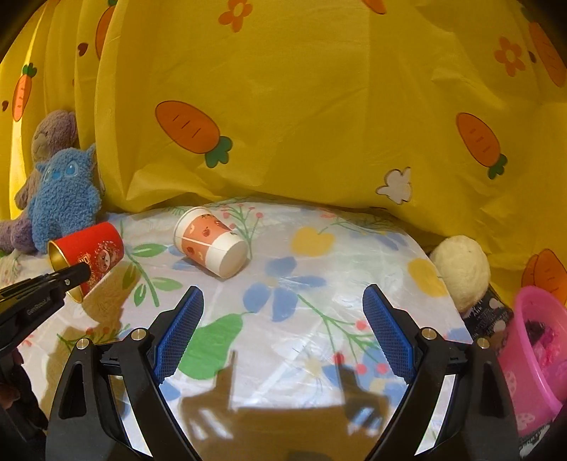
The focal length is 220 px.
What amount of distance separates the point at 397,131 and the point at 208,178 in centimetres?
32.6

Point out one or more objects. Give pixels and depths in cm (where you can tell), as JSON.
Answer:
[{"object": "floral tablecloth", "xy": [319, 284], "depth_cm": 25.8}, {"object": "pink bin", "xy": [535, 358]}, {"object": "cream plush ball", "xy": [461, 270], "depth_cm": 26.8}]

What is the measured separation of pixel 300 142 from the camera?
0.281 metres

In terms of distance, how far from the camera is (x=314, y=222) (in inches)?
13.69

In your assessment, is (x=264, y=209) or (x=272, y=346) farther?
(x=264, y=209)

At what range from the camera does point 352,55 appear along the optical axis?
17.8 cm

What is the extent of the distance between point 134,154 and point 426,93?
19.81 inches

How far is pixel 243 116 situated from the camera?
0.299m

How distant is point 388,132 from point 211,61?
29.4cm

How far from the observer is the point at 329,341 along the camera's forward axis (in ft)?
0.641

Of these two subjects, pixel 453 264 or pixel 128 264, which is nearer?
pixel 128 264

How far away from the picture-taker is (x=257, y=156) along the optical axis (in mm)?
329

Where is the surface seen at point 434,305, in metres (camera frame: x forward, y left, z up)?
(0.222, -0.199, -0.095)

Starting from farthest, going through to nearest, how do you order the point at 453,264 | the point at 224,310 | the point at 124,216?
the point at 124,216
the point at 453,264
the point at 224,310

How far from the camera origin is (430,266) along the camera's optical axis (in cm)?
28.1

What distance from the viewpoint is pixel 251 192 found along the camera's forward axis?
1.230 feet

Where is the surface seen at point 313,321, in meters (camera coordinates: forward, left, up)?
(0.216, -0.034, -0.094)

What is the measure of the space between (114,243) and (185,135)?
0.765ft
